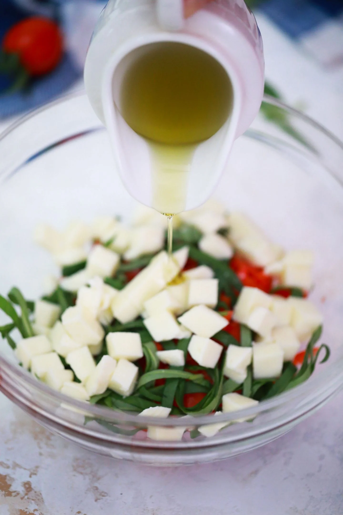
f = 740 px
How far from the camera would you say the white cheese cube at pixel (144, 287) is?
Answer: 36.8 cm
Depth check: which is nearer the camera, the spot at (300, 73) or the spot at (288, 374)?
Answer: the spot at (288, 374)
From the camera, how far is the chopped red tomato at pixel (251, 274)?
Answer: 39.8 cm
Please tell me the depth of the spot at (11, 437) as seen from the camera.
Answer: 34.6 cm
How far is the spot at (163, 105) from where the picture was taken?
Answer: 29.9 cm
